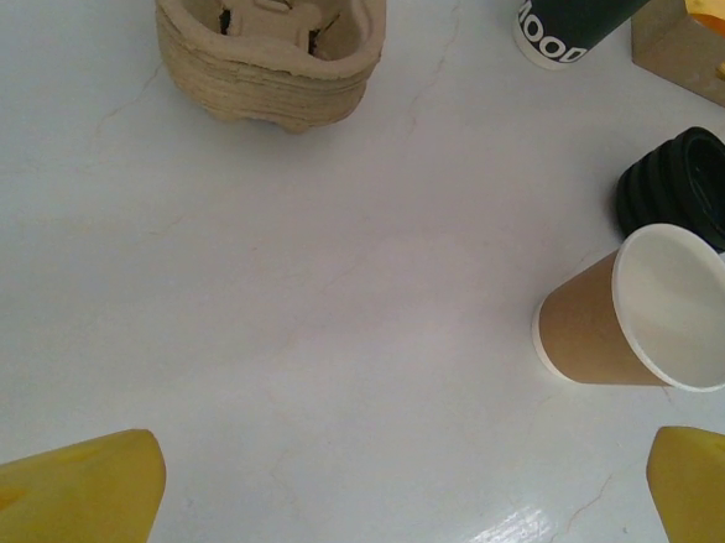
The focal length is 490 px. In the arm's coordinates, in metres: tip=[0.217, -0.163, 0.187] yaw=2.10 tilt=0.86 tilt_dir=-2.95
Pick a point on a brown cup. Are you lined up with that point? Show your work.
Brown cup: at (643, 312)
Where the gripper would land if lowered straight down: (282, 451)
Offset right in the picture ~ 0.216 m
Offset up in the picture ~ 0.081 m
Picture right, in the arm's axes = (cos(yaw), sin(yaw)) = (cos(2.10), sin(2.10)) = (-0.505, 0.863)
Picture up, in the arm's axes = (-sin(yaw), cos(yaw)) = (-0.863, -0.505)
Move = offset right * picture right + offset up * picture up = 0.216 * (-0.505, 0.863) + 0.081 * (-0.863, -0.505) = (-0.179, 0.146) m
Target = tip + move = (0.217, -0.163) + (-0.179, 0.146) = (0.038, -0.017) m
Distance to move = sqrt((-0.179)**2 + 0.146**2) = 0.231 m
Lined up (within 0.02 m)? 0.231 >= 0.02, so no
